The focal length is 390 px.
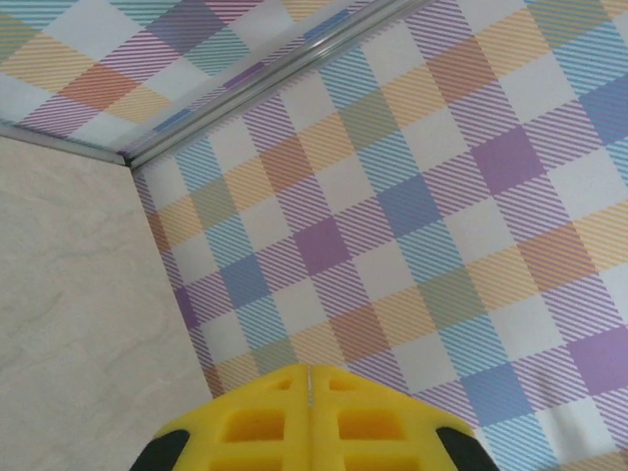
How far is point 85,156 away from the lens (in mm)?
713

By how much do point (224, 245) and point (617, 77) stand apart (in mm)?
736

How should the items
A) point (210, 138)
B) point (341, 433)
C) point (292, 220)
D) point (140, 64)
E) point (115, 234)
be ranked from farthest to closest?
point (210, 138) → point (292, 220) → point (115, 234) → point (140, 64) → point (341, 433)

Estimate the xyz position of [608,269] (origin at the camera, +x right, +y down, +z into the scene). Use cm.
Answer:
(46.4, 5.3, 62.1)

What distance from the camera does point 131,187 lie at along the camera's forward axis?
0.781m

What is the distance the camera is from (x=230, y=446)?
0.190 feet

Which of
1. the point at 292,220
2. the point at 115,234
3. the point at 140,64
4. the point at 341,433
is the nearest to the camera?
the point at 341,433

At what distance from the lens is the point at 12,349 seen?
45.0 centimetres

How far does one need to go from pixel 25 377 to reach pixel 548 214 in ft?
2.540

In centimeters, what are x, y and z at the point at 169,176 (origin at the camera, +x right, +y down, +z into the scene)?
(-31.3, -12.7, 84.6)

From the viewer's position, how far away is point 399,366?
0.709m

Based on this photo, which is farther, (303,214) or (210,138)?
(210,138)

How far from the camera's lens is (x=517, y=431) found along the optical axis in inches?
25.77

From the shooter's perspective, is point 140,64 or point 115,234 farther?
point 115,234

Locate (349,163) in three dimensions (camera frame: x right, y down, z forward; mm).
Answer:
(65, -134, 739)

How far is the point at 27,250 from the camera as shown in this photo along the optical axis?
0.520 metres

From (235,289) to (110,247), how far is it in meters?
0.249

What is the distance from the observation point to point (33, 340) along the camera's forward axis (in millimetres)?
477

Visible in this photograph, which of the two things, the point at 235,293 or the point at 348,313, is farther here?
the point at 235,293

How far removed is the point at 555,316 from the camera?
0.641 meters

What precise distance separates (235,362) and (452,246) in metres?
0.478

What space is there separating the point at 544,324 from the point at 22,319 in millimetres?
759

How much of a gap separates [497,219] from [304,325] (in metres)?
0.394
